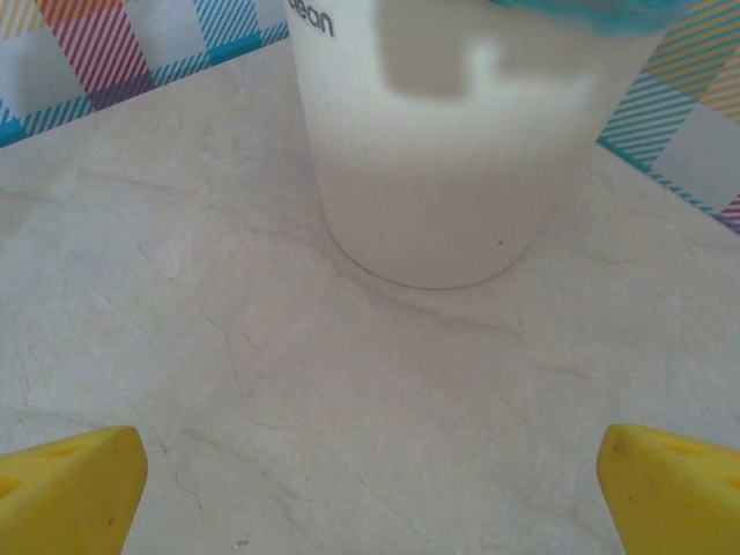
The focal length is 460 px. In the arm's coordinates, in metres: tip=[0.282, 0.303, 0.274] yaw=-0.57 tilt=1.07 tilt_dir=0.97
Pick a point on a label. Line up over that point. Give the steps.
Label: at (315, 20)
Where the gripper would land: (353, 552)
Gap right in the image ~ -0.024 m
Gap up in the image ~ 0.203 m
Image right, in the arm's axes = (cos(yaw), sin(yaw)) = (cos(-0.57), sin(-0.57)) = (0.842, -0.540)
Image up, in the arm's axes = (-sin(yaw), cos(yaw)) = (0.540, 0.842)
Move = gap right * image right + gap up * image up = -0.024 * (0.842, -0.540) + 0.203 * (0.540, 0.842) = (0.089, 0.184) m
New position = tip + move = (0.282, 0.303) + (0.089, 0.184) = (0.371, 0.487) m
Distance to move = sqrt(0.089**2 + 0.184**2) = 0.204 m
Already lined up (within 0.02 m)? 0.204 >= 0.02, so no
